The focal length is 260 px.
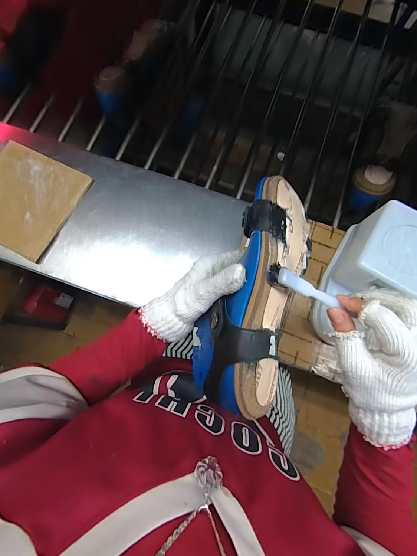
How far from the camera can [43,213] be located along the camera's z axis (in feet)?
1.484

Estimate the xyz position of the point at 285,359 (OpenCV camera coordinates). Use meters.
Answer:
(0.116, 0.123, 0.398)

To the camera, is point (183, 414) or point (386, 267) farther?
point (386, 267)

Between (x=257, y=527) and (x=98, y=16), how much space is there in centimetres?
97.7

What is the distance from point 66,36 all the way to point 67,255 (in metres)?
0.558

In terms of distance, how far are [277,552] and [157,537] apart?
7.9 cm

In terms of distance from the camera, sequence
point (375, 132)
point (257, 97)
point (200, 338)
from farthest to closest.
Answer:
point (257, 97)
point (375, 132)
point (200, 338)

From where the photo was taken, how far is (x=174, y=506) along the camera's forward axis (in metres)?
0.161

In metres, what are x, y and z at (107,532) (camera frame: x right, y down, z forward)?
(-0.052, 0.132, 0.137)

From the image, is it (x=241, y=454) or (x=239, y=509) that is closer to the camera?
(x=239, y=509)

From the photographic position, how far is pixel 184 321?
0.973ft

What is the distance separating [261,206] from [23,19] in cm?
69.0

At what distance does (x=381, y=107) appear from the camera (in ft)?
1.642

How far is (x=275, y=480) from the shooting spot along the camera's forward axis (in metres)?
0.217

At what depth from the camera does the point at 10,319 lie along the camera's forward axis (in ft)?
2.779

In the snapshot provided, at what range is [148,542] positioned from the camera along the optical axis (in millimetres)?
138

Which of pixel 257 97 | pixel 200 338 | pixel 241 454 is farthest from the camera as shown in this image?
pixel 257 97

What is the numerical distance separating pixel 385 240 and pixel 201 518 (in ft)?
1.124

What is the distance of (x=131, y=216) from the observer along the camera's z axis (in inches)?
17.96

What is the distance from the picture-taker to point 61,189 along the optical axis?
46.2 centimetres

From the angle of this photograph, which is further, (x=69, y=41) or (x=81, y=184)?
(x=69, y=41)

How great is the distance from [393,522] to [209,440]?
0.209 meters

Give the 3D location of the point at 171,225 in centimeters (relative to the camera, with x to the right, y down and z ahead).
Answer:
(-6.3, -8.9, 45.0)
